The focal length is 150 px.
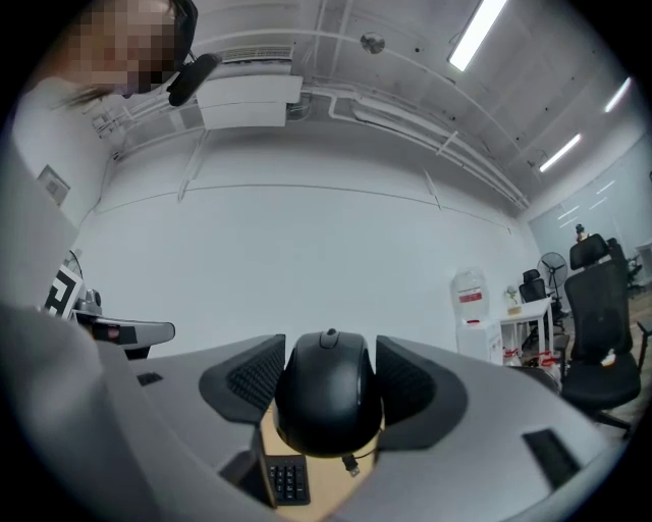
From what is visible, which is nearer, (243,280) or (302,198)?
(243,280)

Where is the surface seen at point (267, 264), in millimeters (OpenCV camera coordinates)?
(-389, 20, 931)

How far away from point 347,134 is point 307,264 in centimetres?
189.6

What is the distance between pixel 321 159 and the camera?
1.385 meters

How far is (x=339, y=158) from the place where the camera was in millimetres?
1445

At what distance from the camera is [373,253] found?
110.3 centimetres

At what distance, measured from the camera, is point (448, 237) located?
4.466 feet

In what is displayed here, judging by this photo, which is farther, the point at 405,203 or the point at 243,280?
the point at 405,203

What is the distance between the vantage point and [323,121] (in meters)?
1.530

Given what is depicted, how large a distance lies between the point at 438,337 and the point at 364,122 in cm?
200.5

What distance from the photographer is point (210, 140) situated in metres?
1.259

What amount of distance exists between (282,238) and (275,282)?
1.015 ft

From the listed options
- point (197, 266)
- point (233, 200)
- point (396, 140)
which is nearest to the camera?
point (197, 266)

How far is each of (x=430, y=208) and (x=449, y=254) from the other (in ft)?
1.779

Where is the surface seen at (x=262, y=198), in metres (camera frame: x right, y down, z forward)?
(-0.521, -0.492, 1.096)

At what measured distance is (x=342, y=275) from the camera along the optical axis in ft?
3.276

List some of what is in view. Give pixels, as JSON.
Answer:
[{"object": "white dispenser", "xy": [471, 306]}, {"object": "glossy black computer mouse", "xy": [327, 403]}]

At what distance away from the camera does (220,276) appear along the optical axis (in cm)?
84.6
